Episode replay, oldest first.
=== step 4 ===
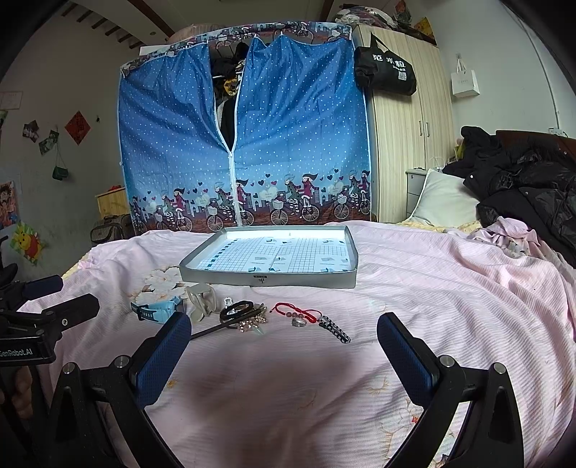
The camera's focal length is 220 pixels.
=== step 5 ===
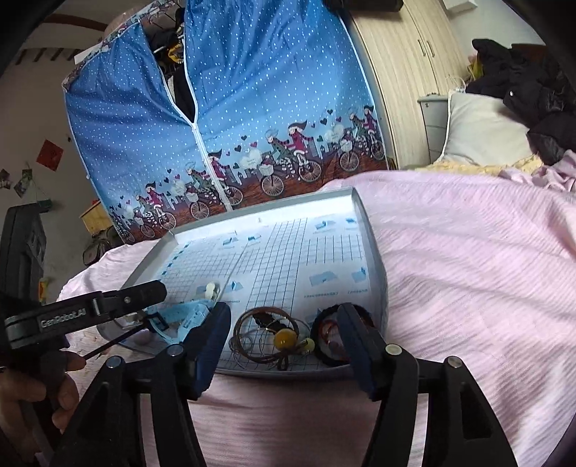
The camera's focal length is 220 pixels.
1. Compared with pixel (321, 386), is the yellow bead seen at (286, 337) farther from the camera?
Yes.
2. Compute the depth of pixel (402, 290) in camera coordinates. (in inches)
6.5 inches.
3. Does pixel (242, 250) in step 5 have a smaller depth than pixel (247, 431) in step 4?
No.
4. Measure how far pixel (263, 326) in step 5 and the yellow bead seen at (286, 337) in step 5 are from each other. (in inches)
1.6 inches.
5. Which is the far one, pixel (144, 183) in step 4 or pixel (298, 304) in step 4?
Pixel (144, 183) in step 4.
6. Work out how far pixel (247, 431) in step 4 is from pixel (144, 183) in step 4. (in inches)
55.1 inches.
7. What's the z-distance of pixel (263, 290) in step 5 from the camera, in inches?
8.9 inches.
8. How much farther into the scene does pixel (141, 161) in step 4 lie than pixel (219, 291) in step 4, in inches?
26.8 inches.
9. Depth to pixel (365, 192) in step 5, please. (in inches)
13.6 inches.
